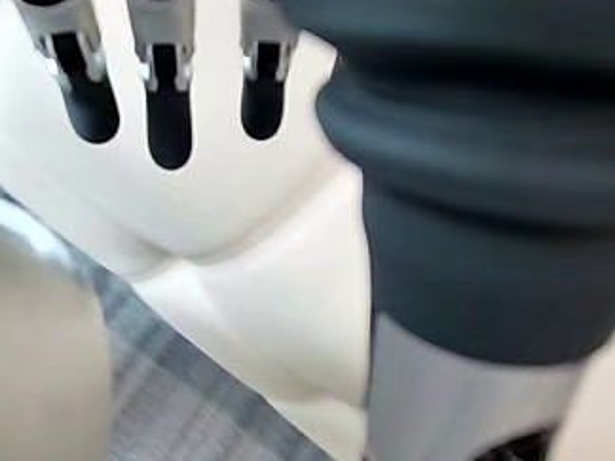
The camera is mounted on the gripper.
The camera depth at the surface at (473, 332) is 6.5 cm.
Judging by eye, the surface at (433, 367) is 6.9 cm from the camera.
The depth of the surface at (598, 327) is 6.6 cm.
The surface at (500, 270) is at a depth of 6.1 cm.
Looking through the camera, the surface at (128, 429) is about 61.8 cm away.
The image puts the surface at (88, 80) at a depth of 14.0 cm.
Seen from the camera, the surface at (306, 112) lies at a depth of 30.8 cm.
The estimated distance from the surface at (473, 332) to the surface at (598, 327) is 1.3 cm.
